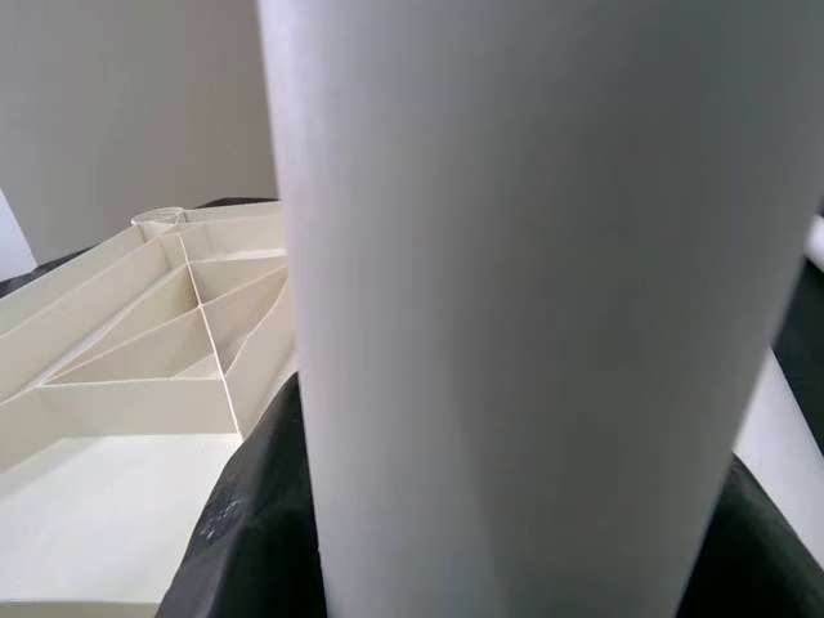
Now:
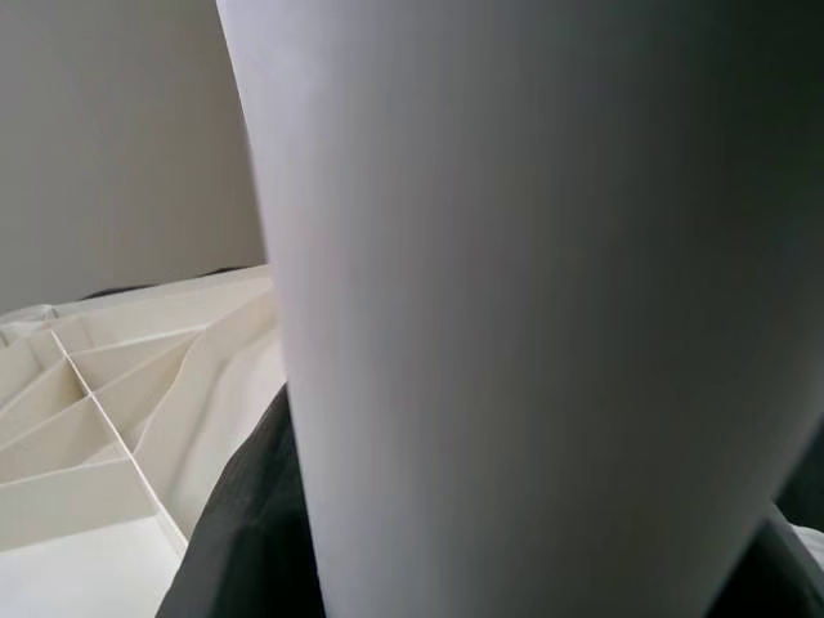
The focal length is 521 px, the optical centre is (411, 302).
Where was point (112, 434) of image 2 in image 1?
[212, 349]
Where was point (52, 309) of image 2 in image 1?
[183, 213]
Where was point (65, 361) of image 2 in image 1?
[185, 267]
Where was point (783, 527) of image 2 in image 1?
on the gripper
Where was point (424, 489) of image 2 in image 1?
out of view
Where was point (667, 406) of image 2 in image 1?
out of view
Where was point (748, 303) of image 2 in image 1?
out of view
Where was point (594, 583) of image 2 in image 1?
out of view
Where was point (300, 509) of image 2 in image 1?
on the gripper
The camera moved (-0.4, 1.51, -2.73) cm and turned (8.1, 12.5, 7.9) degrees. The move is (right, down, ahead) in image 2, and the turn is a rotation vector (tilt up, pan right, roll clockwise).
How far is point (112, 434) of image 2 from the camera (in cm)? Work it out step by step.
Same point in image 1: (212, 349)
Lens distortion: small
Without the rotation = (212, 349) rotated by (-8.1, -12.5, -7.9) degrees = (75, 475)
Shift in y = 475 - 434 = 41 px
Pixels from centre = 475 - 302 = 173 px
Depth = (focal length × move down - pixels from centre × move ahead) / shift = (521 × 1.51 - 173 × (-2.73)) / 41 = (786.71 - (-472.29)) / 41 = 1259 / 41 = 30.7 cm
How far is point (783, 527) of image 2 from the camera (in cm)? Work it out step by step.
Same point in image 1: it moves with the camera, so can't triangulate
Depth ≈ 6.4 cm
